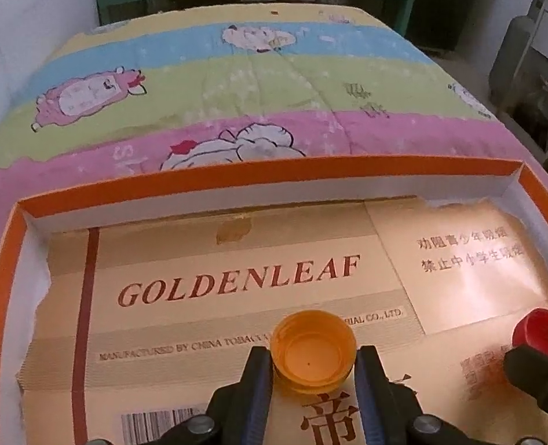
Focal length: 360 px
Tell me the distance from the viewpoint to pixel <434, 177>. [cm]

19.1 cm

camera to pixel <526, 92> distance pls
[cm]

111.7 cm

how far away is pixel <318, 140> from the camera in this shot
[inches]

9.3 in

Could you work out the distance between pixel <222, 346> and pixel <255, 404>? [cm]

5.2 cm

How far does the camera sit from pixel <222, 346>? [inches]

5.4 in

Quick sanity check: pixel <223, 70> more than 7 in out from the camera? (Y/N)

Y

